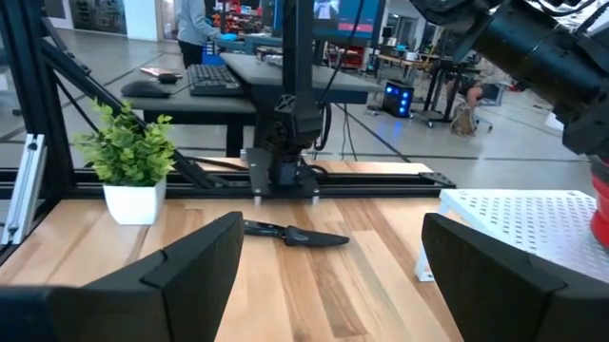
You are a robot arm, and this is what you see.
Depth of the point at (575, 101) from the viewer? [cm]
Around 27.8 cm.
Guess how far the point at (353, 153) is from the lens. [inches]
Looks like 117.2 in.
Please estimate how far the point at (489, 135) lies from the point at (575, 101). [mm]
Straight line: 4671 mm.
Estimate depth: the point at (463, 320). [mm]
Somewhere near 84 mm.
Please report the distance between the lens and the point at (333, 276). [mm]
Estimated at 407 mm.
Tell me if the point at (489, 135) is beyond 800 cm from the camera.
No
